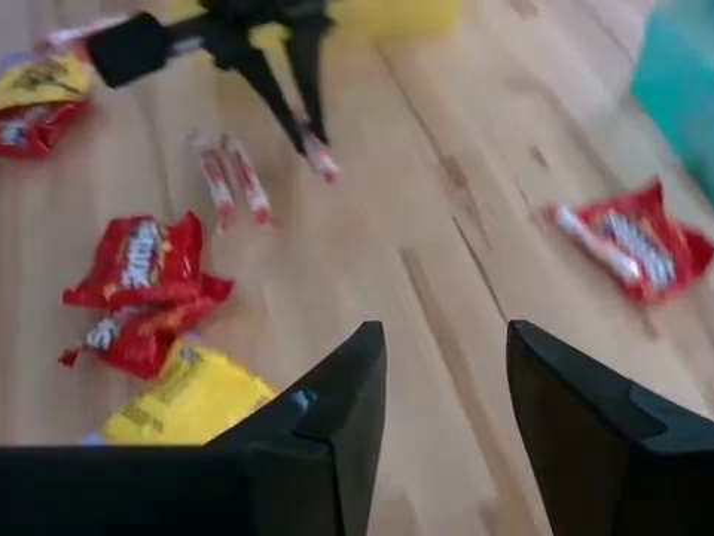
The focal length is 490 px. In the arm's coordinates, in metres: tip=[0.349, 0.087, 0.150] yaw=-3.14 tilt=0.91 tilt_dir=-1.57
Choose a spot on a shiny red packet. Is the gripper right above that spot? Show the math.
Shiny red packet: at (20, 131)
Where the gripper would land: (431, 468)
Gap right in the image ≈ -0.278 m
Gap up in the image ≈ 0.204 m
Image right, in the arm's axes = (cos(yaw), sin(yaw)) = (cos(-3.14), sin(-3.14)) = (-1.000, -0.002)
Image up, in the arm's axes = (-sin(yaw), cos(yaw)) = (0.002, -1.000)
Move = gap right × image right + gap up × image up = -0.278 × (-1.000, -0.002) + 0.204 × (0.002, -1.000) = (0.278, -0.203) m
Target = tip + move = (0.349, 0.087) + (0.278, -0.203) = (0.627, -0.116) m
Length of the move = √(0.278² + (-0.203)²) = 0.344 m
Lined up (within 0.02 m)? 0.344 ≥ 0.02, so no
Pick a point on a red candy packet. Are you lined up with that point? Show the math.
Red candy packet: at (658, 255)
Where the gripper would land: (431, 468)
Gap right in the image ≈ 0.145 m
Gap up in the image ≈ 0.126 m
Image right, in the arm's axes = (cos(yaw), sin(yaw)) = (cos(-3.14), sin(-3.14)) = (-1.000, -0.002)
Image up, in the arm's axes = (-sin(yaw), cos(yaw)) = (0.002, -1.000)
Move = gap right × image right + gap up × image up = 0.145 × (-1.000, -0.002) + 0.126 × (0.002, -1.000) = (-0.145, -0.126) m
Target = tip + move = (0.349, 0.087) + (-0.145, -0.126) = (0.204, -0.039) m
Length of the move = √((-0.145)² + (-0.126)²) = 0.192 m
Lined up (within 0.02 m)? 0.192 ≥ 0.02, so no
